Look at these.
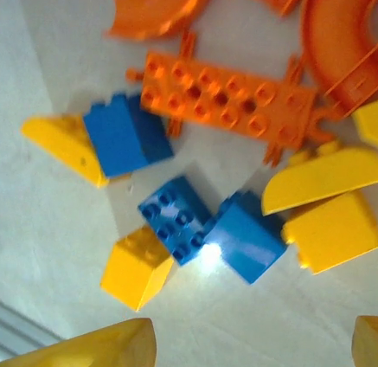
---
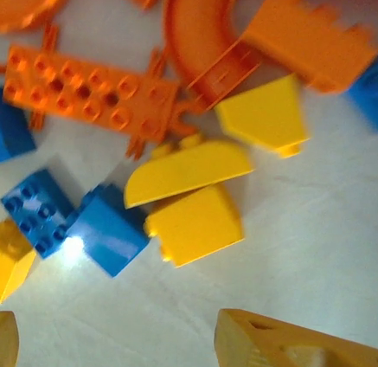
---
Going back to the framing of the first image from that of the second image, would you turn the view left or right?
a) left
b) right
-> a)
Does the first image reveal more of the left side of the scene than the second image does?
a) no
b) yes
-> b)
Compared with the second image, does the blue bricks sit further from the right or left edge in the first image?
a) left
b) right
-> a)
